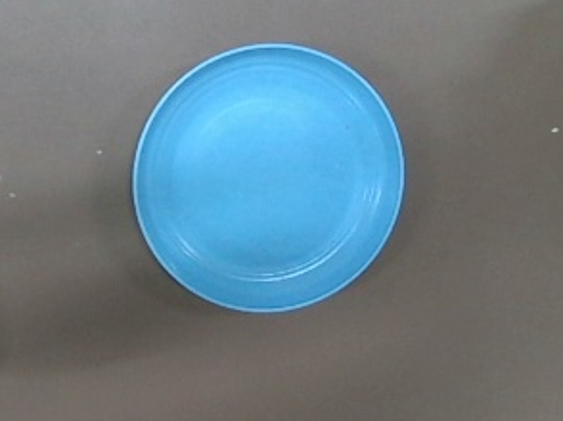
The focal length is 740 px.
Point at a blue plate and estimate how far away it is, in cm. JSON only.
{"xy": [269, 157], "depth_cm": 55.4}
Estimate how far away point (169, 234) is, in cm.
55.3
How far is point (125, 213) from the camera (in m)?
0.562
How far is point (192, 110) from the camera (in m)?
0.539
